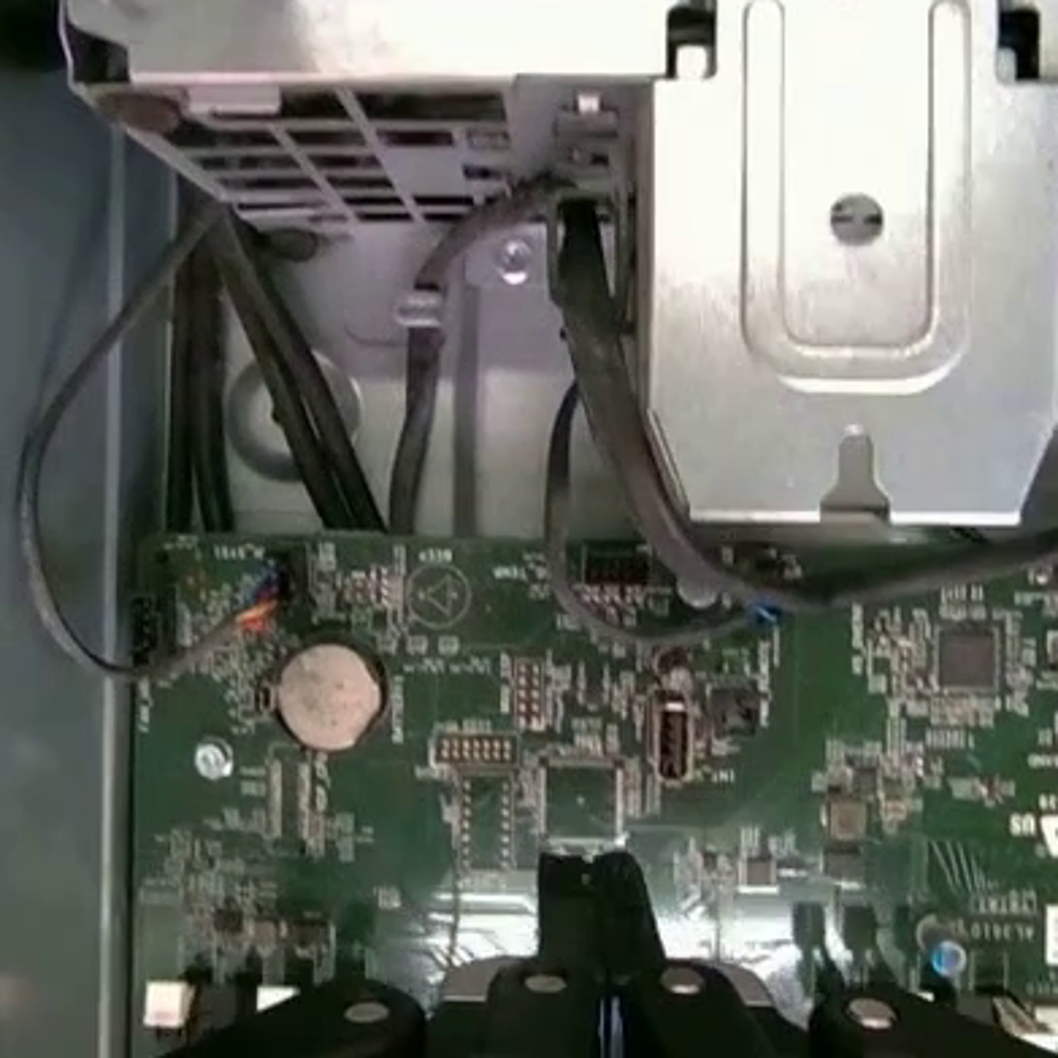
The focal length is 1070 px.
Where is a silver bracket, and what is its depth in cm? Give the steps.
Pixel: (851, 266)
Opposite edges: (650, 155), (1053, 155)
Apparent size = 1053 - 650 = 403 px
True size ≈ 4.8 cm
Distance = focal length * true size / apparent size = 1070 * 4.8 / 403 = 12.7 cm
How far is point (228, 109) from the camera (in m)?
0.138
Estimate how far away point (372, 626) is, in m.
0.210
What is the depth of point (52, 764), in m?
0.183
